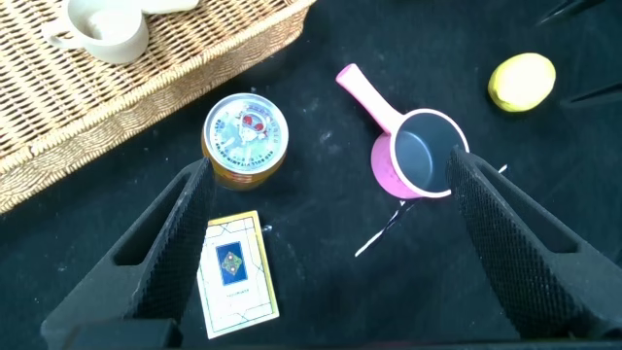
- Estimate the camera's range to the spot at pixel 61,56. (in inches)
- approx. 10.8 in
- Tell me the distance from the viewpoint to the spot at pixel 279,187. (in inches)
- approx. 12.2 in
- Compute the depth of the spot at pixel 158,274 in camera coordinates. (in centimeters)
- approx. 7.2 cm
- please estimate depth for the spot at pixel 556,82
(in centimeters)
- approx. 43.7 cm
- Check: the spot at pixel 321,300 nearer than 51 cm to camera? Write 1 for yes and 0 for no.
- 1
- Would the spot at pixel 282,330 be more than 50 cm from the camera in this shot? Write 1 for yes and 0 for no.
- 0
